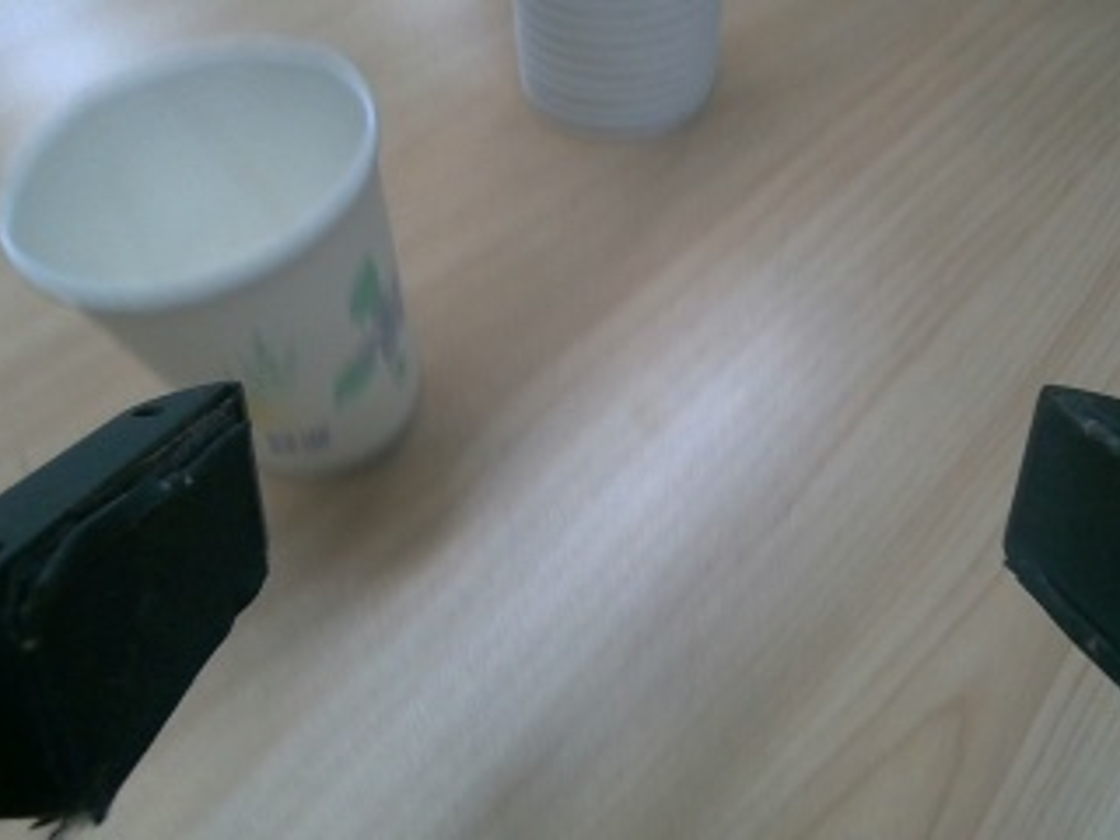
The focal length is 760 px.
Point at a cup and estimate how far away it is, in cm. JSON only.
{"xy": [617, 54], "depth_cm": 24.2}
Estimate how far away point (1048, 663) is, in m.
0.166
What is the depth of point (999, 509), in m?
0.186
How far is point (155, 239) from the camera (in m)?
0.168
